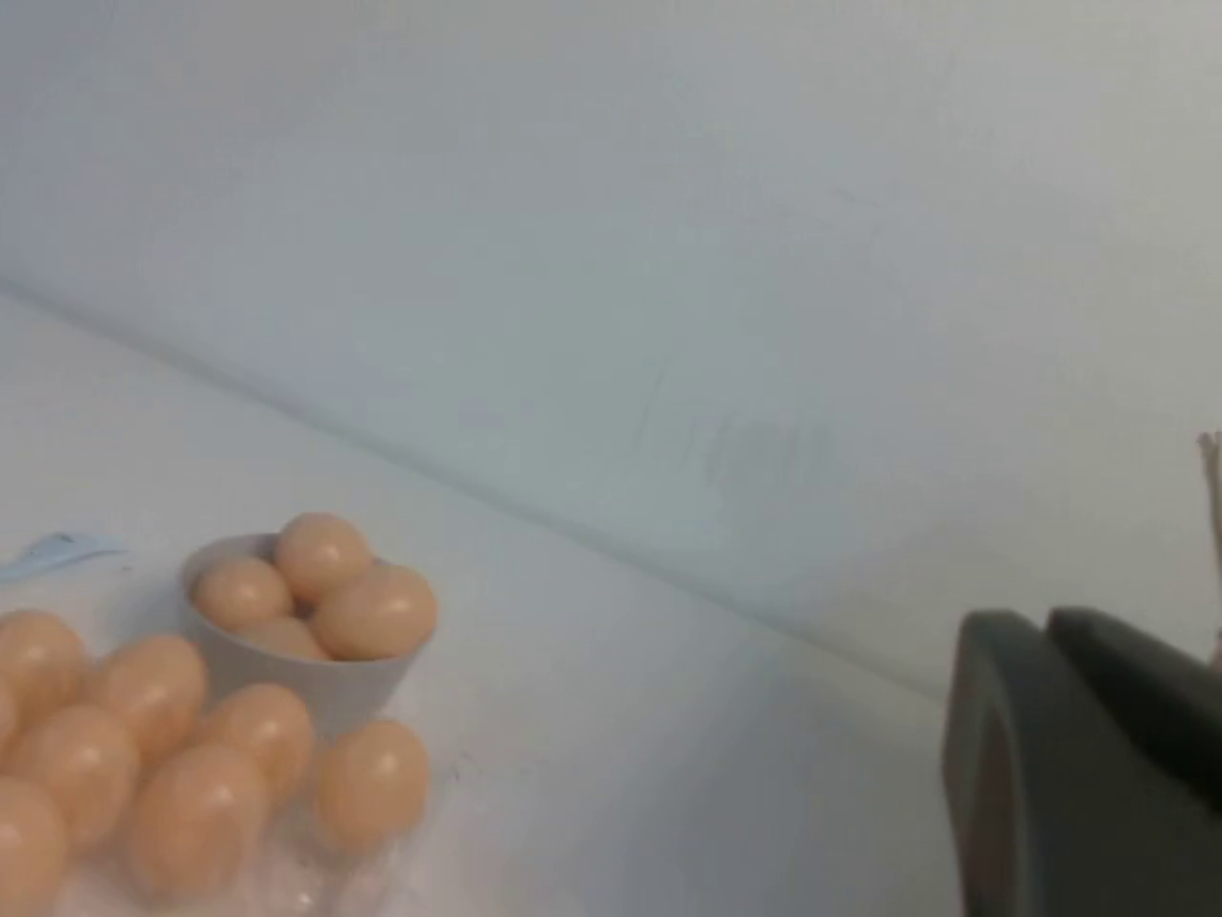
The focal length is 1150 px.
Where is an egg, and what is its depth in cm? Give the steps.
Pixel: (79, 753)
Endpoints: (44, 721), (122, 815)
Size in the image = √((122 − 44)² + (815 − 721)²) = 122 px
Actual size ≈ 4.0 cm
Depth = focal length × actual size ÷ size in the image = 1150 × 4.0 ÷ 122 = 37.7 cm
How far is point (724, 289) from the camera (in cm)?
72.3
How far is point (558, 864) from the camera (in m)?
0.481
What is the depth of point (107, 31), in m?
0.832
